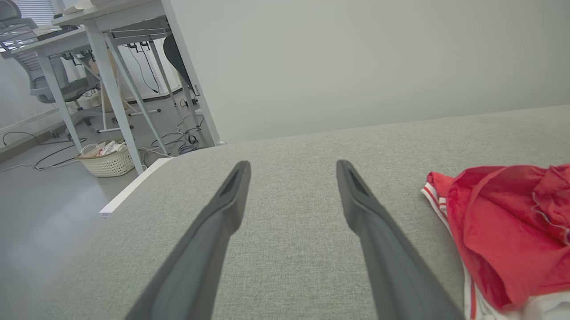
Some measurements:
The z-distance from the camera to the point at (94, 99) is 2459 millimeters.
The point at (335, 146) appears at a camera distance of 413 millimeters.
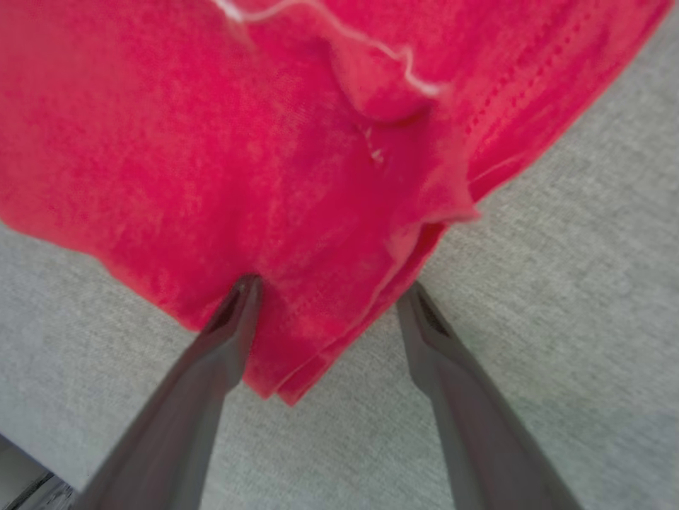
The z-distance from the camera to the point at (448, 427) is 71 millimeters.
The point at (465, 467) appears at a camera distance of 64 millimeters.
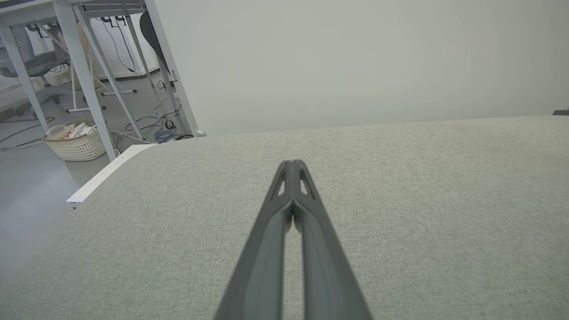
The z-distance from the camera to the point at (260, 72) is 650 millimeters.
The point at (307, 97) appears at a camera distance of 678 millimeters.
